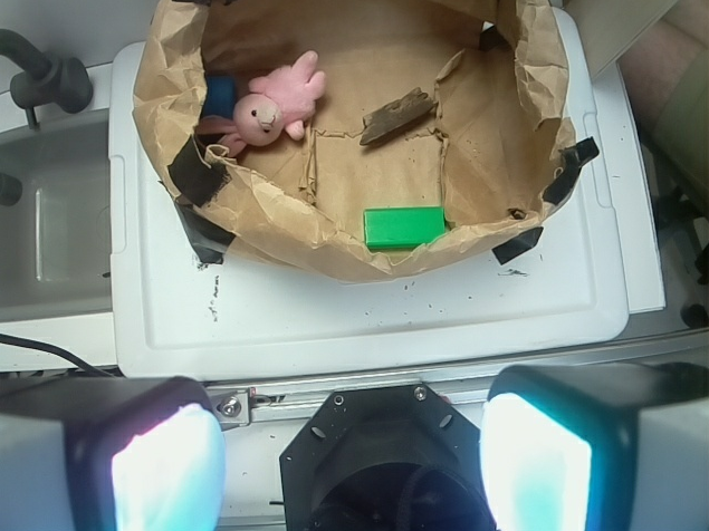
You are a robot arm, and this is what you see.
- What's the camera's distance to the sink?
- 299 millimeters
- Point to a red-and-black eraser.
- Red-and-black eraser not found
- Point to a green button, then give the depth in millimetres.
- Not in the image
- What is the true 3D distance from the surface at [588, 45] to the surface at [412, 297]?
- 270 millimeters
